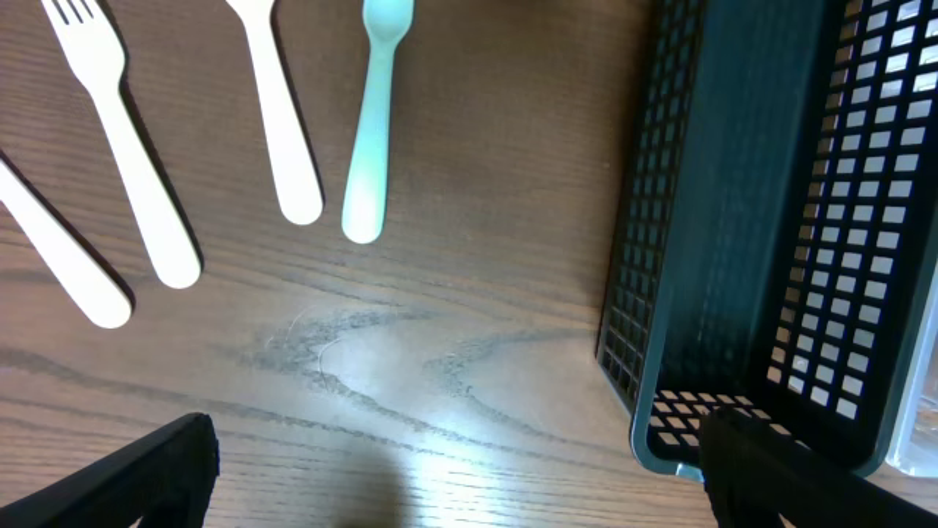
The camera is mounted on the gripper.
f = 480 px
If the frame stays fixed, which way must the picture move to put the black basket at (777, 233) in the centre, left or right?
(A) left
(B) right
(A)
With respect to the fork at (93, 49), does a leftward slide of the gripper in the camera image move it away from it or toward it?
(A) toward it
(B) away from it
(A)
